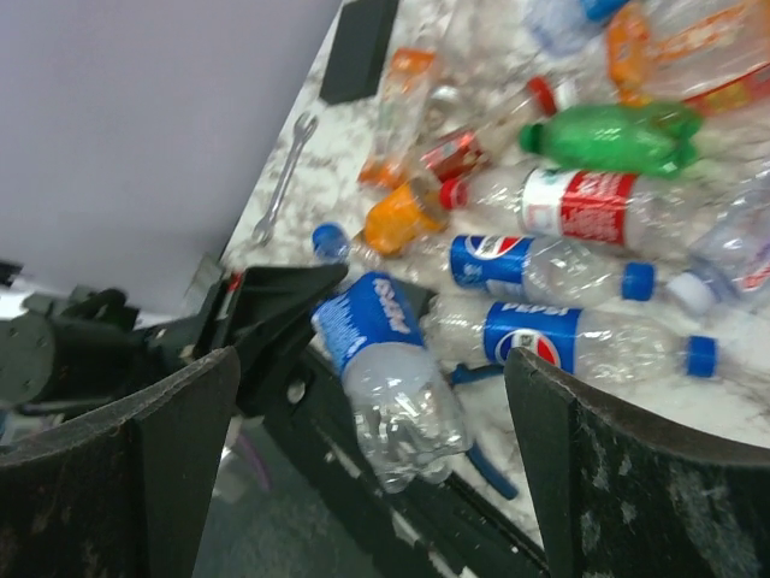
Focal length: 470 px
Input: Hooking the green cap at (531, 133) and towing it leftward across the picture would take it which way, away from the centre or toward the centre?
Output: toward the centre
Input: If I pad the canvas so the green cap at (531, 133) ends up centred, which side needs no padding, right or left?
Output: left
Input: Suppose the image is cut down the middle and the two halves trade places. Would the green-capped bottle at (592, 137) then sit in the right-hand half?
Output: no
